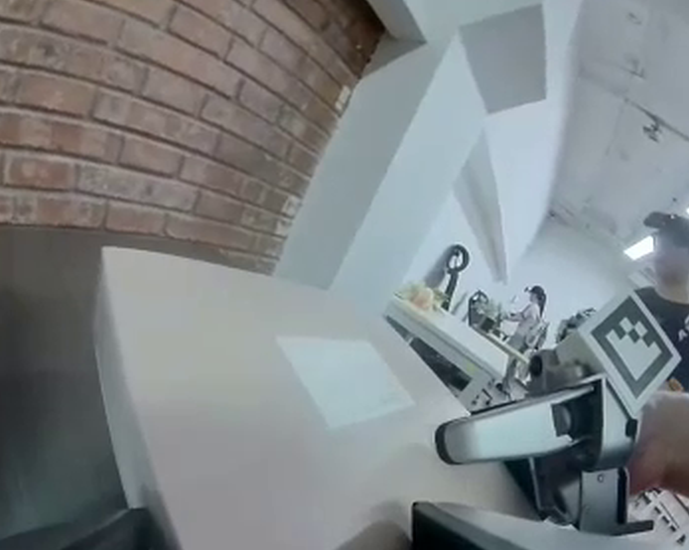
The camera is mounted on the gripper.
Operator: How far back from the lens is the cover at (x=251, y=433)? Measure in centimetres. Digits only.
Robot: 7.8
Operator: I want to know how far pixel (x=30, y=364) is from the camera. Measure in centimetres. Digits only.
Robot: 14.4
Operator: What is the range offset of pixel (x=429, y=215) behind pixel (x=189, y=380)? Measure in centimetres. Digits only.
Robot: 92.6
